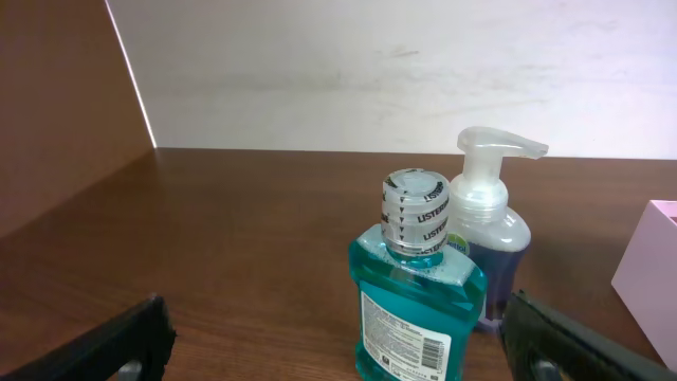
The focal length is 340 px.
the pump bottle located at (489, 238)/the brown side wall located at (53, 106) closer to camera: The pump bottle
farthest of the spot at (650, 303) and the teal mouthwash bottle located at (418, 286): The spot at (650, 303)
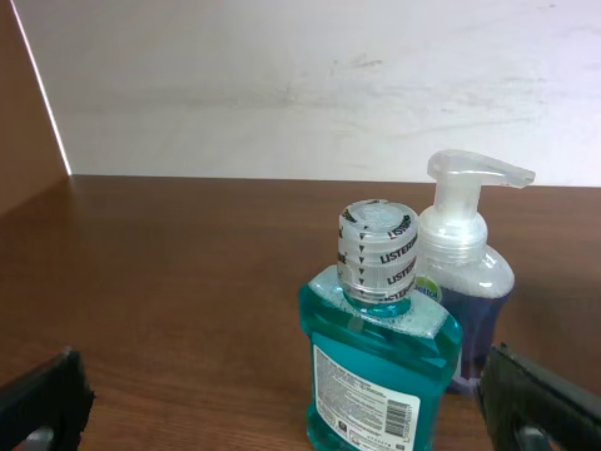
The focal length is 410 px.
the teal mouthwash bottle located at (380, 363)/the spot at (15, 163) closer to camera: The teal mouthwash bottle located at (380, 363)
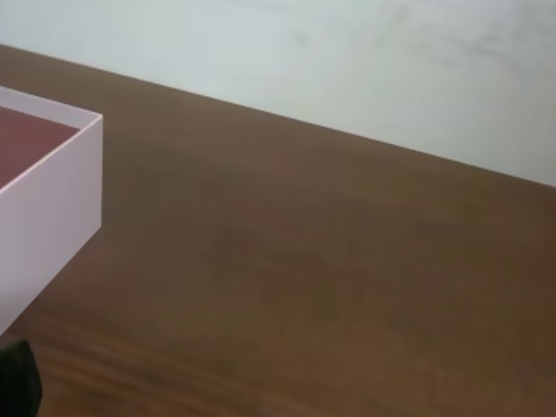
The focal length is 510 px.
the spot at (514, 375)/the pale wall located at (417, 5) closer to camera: The spot at (514, 375)
